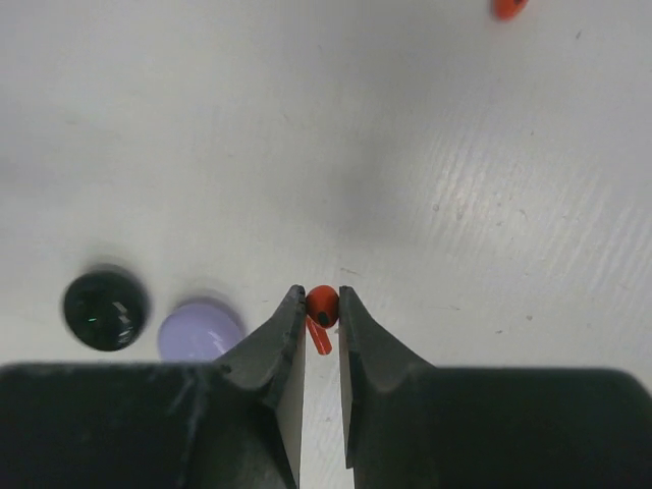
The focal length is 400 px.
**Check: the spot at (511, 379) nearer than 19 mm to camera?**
no

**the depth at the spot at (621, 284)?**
194 mm

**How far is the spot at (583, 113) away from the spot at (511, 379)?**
187 mm

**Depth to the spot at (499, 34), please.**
172 mm

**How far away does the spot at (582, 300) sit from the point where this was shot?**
199 mm

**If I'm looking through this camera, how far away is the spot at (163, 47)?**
196 mm

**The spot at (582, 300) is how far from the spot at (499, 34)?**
134 mm

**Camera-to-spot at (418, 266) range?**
207 mm

